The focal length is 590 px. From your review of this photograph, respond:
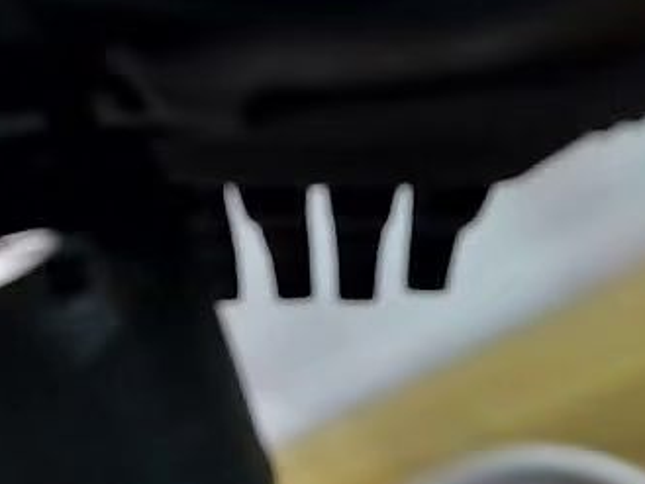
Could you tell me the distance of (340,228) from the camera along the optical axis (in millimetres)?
148

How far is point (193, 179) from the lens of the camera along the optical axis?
6.8 cm

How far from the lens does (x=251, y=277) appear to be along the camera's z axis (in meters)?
0.315

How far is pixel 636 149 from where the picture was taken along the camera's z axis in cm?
24.3

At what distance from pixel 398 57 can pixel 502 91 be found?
11 mm

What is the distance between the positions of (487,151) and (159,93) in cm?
3.4

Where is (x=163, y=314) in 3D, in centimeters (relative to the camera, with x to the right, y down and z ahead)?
(-1.7, 0.8, 6.3)

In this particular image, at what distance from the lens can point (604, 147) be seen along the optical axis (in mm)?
247

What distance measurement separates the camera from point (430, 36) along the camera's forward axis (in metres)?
0.049

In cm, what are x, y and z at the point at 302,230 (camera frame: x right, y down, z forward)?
(-0.4, -0.2, 13.6)

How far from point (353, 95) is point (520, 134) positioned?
0.063ft

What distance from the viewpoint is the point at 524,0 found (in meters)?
0.047

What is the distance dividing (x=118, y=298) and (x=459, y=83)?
39mm

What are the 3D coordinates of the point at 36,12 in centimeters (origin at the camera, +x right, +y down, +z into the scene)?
(-2.2, -1.8, 5.0)

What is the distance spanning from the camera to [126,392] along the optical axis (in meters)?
0.060

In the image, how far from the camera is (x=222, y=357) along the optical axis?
7.0 cm
